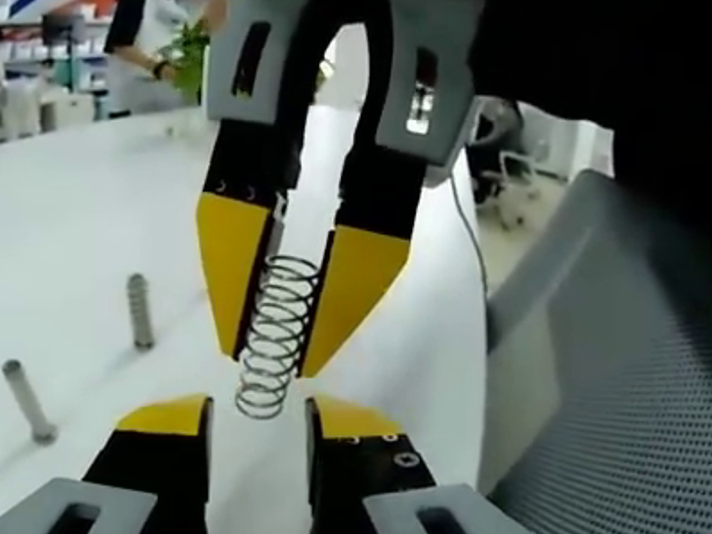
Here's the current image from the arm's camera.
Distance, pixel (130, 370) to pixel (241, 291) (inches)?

6.3 in

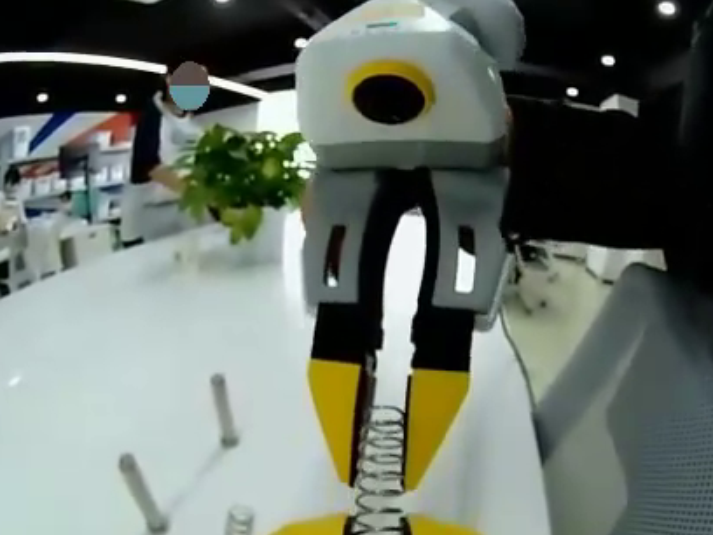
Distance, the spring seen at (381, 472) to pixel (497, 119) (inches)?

5.3 in

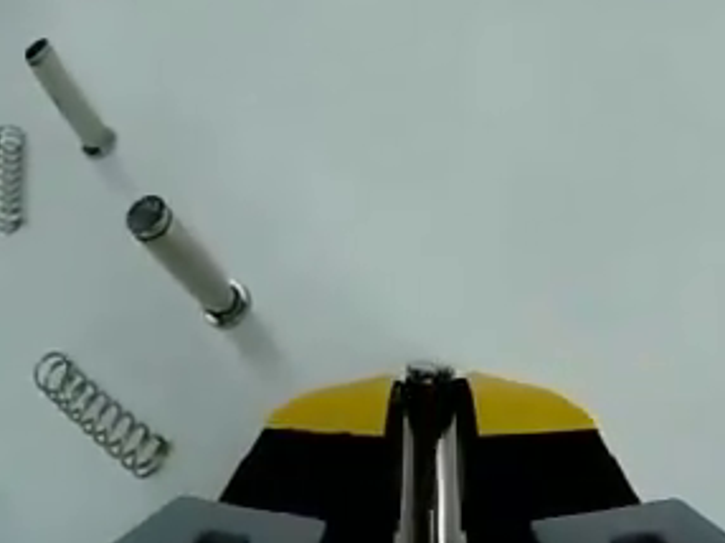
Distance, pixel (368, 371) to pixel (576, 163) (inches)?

4.1 in

